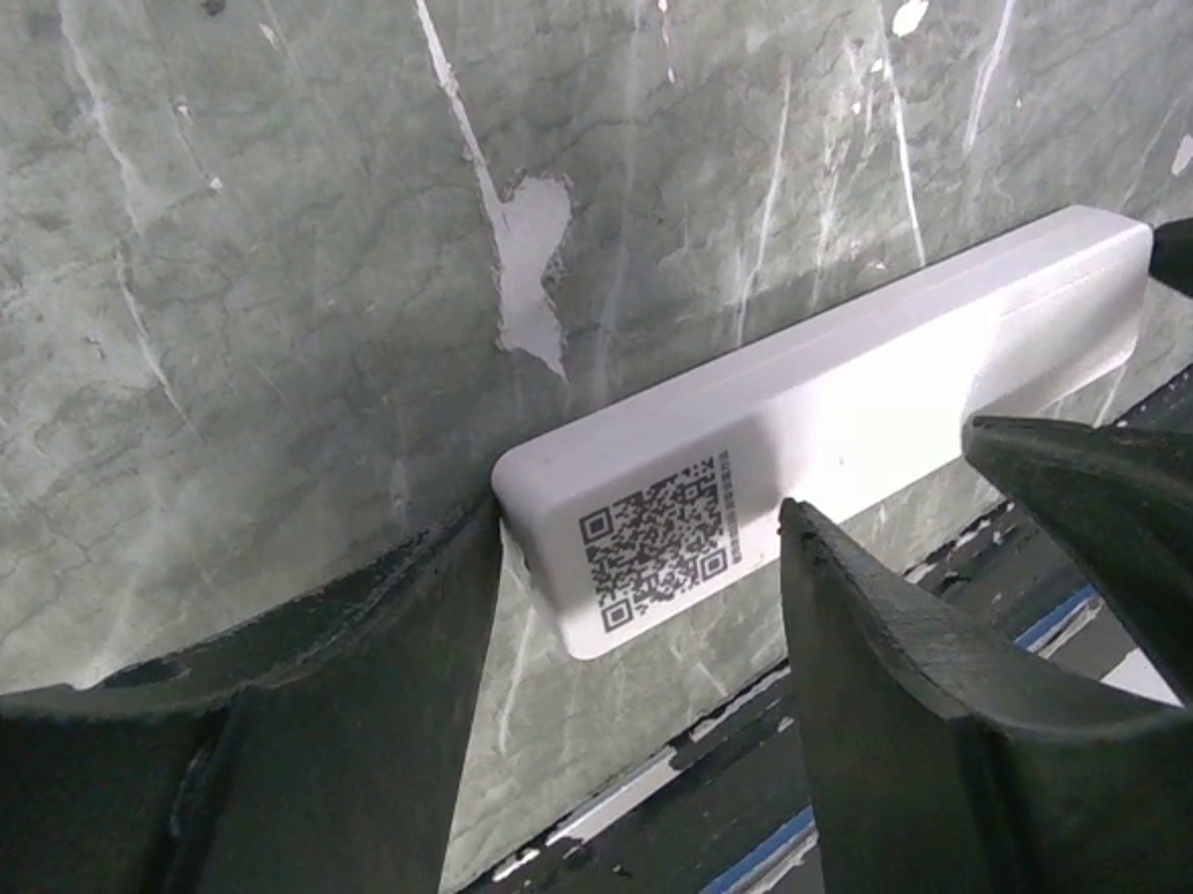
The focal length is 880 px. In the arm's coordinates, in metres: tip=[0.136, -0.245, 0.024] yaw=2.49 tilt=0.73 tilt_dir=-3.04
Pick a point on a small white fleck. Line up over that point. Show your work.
Small white fleck: pixel (911, 15)
Spot straight below the gripper: (636, 514)
Error right in the image ≈ 0.065 m
Error up in the image ≈ 0.078 m
Image right, in the arm's axes = (cos(yaw), sin(yaw)) = (cos(2.49), sin(2.49)) = (-0.795, 0.606)
Image up, in the arm's axes = (-sin(yaw), cos(yaw)) = (-0.606, -0.795)
Move = error right × image right + error up × image up = 0.065 × (-0.795, 0.606) + 0.078 × (-0.606, -0.795) = (-0.099, -0.023) m
Goal = tip + move = (0.136, -0.245) + (-0.099, -0.023) = (0.037, -0.268) m
Length of the move = √((-0.099)² + (-0.023)²) = 0.102 m
Already lined up (within 0.02 m)? 0.102 ≥ 0.02, so no
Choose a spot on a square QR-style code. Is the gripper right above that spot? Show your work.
Square QR-style code: pixel (659, 539)
Spot straight below the gripper: (636, 514)
Error right in the image ≈ 0.002 m
Error up in the image ≈ -0.002 m
Image right, in the arm's axes = (cos(yaw), sin(yaw)) = (cos(2.49), sin(2.49)) = (-0.795, 0.606)
Image up, in the arm's axes = (-sin(yaw), cos(yaw)) = (-0.606, -0.795)
Move = error right × image right + error up × image up = 0.002 × (-0.795, 0.606) + (-0.002) × (-0.606, -0.795) = (0.000, 0.003) m
Goal = tip + move = (0.136, -0.245) + (0.000, 0.003) = (0.136, -0.242) m
Length of the move = √(0.000² + 0.003²) = 0.003 m
Lined up (within 0.02 m)? 0.003 < 0.02, so yes
